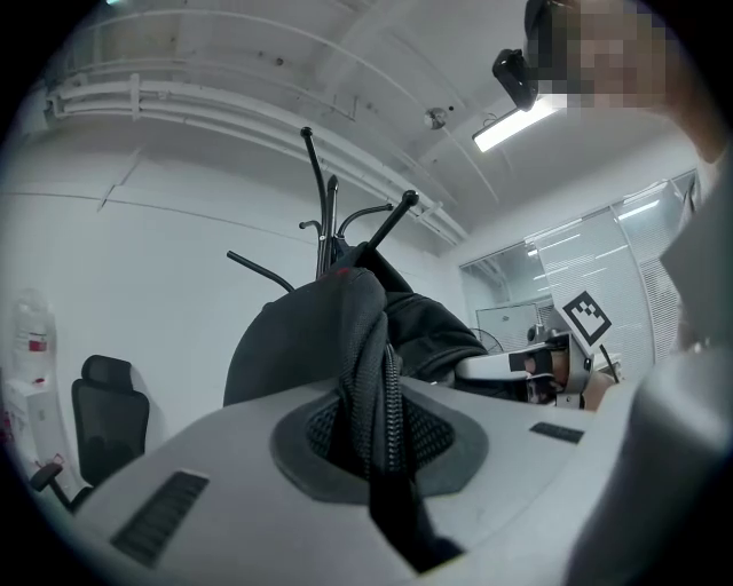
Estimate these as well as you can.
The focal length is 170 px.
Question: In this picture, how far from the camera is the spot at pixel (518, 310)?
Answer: 208.0 cm

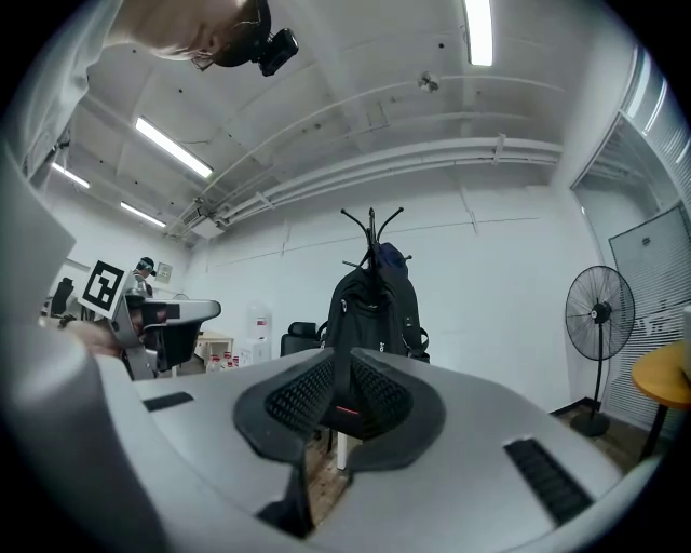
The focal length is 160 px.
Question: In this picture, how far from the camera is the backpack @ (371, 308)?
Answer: 49.0 cm

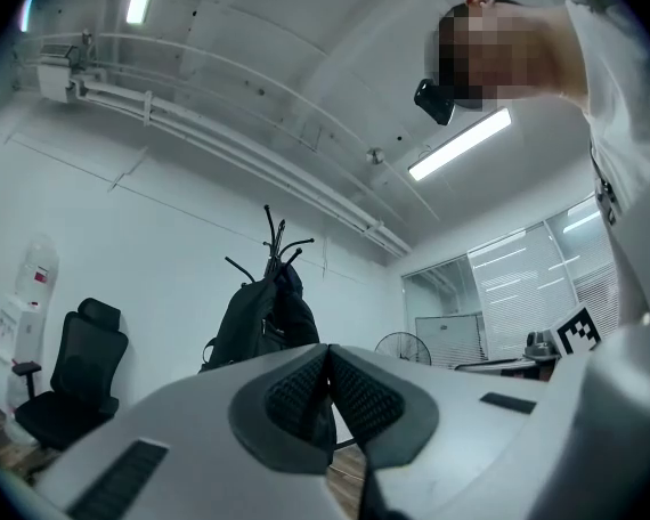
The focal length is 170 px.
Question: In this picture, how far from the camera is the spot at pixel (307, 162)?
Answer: 235.7 cm

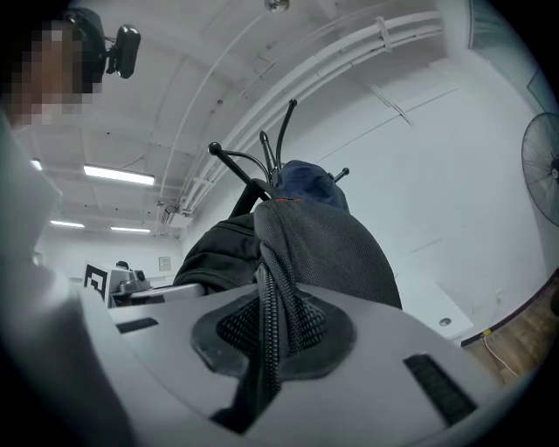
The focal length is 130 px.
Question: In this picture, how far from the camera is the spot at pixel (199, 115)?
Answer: 164.5 cm

